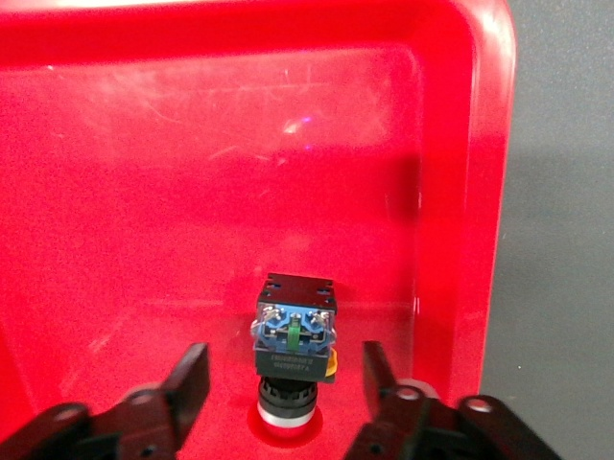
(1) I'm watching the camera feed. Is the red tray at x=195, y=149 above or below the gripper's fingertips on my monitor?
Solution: above
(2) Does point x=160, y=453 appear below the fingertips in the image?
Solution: yes
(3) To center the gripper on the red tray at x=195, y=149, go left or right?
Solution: left
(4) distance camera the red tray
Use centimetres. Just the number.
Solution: 16.5
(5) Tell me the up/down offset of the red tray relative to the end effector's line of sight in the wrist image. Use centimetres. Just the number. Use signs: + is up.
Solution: +10.0
